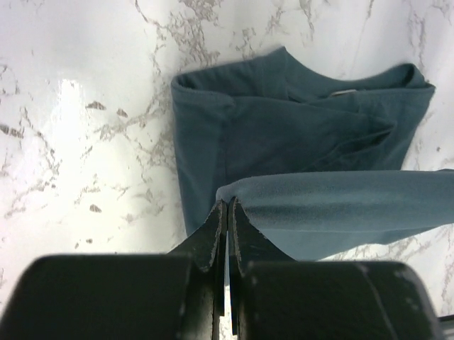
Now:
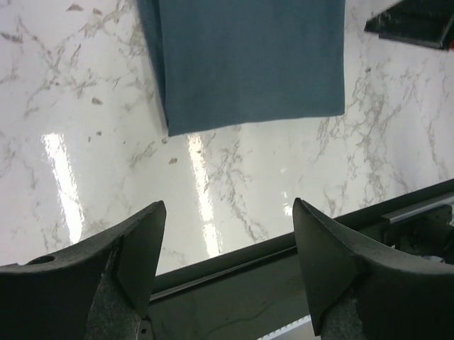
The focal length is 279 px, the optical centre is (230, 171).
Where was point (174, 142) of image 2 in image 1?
hidden
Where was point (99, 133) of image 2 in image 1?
[90, 241]
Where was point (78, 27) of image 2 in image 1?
[94, 127]
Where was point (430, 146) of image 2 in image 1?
[444, 283]
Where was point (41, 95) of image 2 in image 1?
[31, 196]
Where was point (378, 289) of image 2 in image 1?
on the gripper
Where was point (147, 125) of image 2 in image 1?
[147, 238]
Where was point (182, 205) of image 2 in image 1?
hidden
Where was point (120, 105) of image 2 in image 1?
[122, 215]
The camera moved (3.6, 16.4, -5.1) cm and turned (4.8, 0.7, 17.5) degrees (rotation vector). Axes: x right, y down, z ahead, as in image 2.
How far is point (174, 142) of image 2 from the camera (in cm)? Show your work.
Same point in image 1: hidden, so can't triangulate
Depth by eye ≈ 33.2 cm
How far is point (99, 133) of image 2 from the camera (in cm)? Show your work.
Same point in image 1: (90, 241)
Lens distortion: small
Without the rotation = (90, 241) rotated by (-4.8, -0.7, -17.5) degrees = (114, 308)
Disparity in y = 308 - 133 = 175 px
Pixels from centre = 308 - 171 = 137 px
Depth = (focal length × move down - pixels from centre × move ahead) / disparity = (279 × 16.4 - 137 × (-5.1)) / 175 = (4575.6 - (-698.7)) / 175 = 5274.3 / 175 = 30.1 cm
